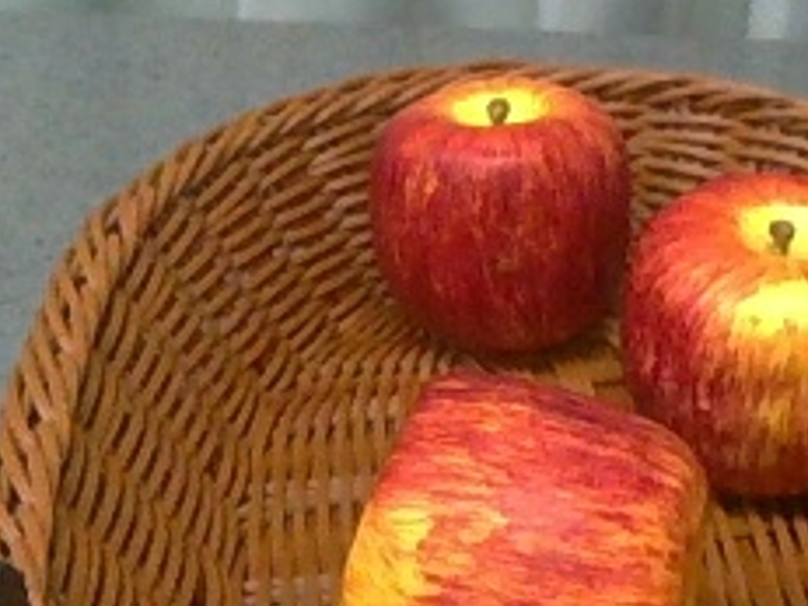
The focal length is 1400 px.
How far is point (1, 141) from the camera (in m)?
0.537
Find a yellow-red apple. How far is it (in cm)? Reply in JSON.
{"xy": [767, 334], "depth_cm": 29.8}
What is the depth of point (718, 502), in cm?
32.9
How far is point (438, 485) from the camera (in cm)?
22.9
